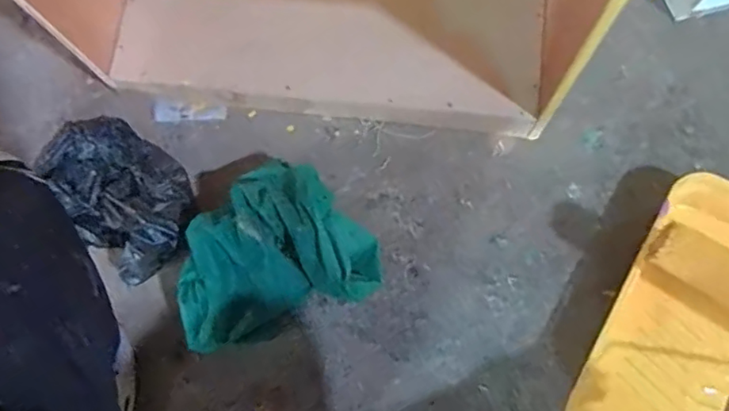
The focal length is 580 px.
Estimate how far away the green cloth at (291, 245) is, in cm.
75.6
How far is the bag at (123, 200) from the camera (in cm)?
79.8
